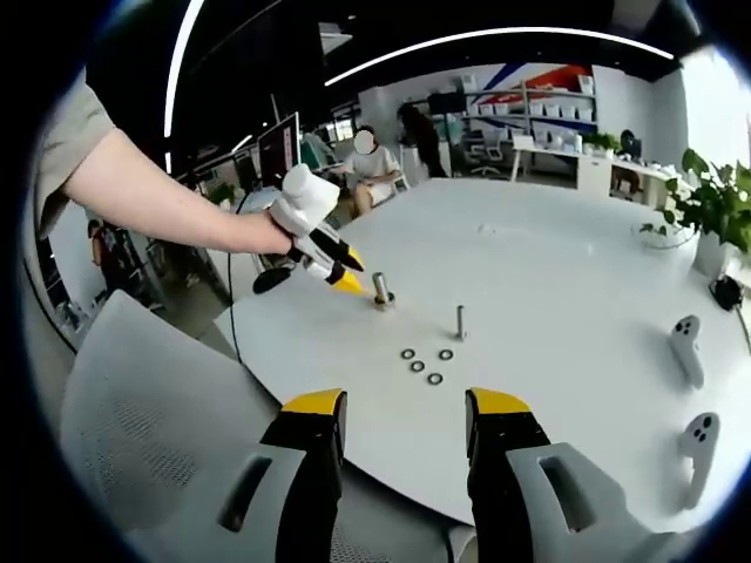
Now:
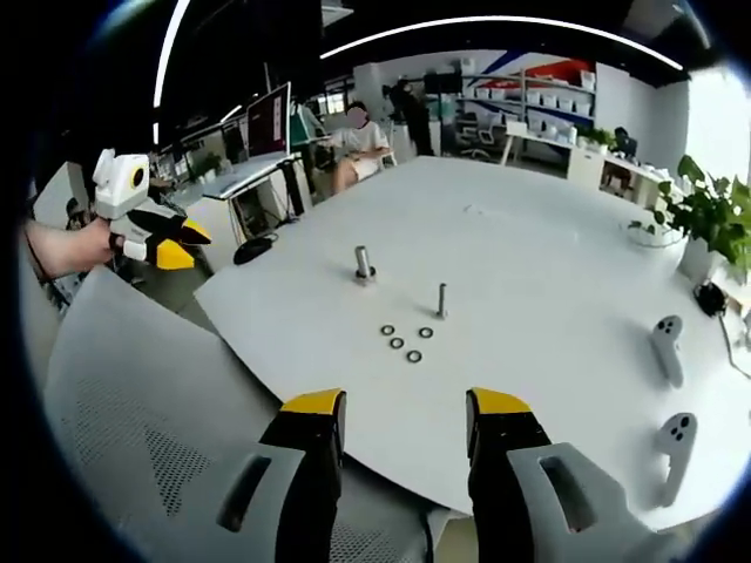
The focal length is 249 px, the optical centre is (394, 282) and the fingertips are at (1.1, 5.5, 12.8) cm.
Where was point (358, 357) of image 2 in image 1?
[379, 381]
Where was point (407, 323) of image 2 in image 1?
[427, 346]
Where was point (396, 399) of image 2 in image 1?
[417, 421]
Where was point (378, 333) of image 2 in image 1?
[398, 357]
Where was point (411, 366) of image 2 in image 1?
[432, 388]
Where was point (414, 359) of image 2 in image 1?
[435, 382]
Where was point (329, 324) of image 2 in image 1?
[350, 350]
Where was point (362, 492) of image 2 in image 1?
[380, 509]
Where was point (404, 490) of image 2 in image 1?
[421, 507]
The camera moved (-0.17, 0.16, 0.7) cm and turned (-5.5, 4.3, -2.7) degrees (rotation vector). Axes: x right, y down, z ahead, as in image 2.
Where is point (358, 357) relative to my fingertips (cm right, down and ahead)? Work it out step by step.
Same point in image 1: (379, 381)
Lens distortion: small
Without the rotation = (379, 381) rotated by (5.5, -4.3, 2.7) degrees = (357, 354)
Shift in y = 354 − 357 = -3 px, too small to triangulate
Estimated depth ≈ 30.6 cm
Right of the camera ≈ -4.6 cm
Down from the camera ≈ 9.5 cm
From the fingertips = (right, down, depth) − fingertips = (-4.6, 9.5, 30.6) − (1.1, 5.5, 12.8) = (-5.7, 4.0, 17.8) cm
Between the fingers? no
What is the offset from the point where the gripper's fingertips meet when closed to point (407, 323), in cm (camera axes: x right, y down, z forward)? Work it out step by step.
Same point in image 1: (427, 346)
Lens distortion: small
Without the rotation = (427, 346) rotated by (5.5, -4.3, 2.7) degrees = (405, 322)
Shift in x = 405 − 407 = -2 px, too small to triangulate
Estimated depth ≈ 34.2 cm
Right of the camera = (x − centre x) × depth ÷ focal length = (407 − 394) × 34.2 ÷ 249 = 1.8 cm
Down from the camera = (y − centre y) × depth ÷ focal length = (323 − 282) × 34.2 ÷ 249 = 5.6 cm
From the fingertips = (right, down, depth) − fingertips = (1.8, 5.6, 34.2) − (1.1, 5.5, 12.8) = (0.7, 0.1, 21.4) cm
Between the fingers? no
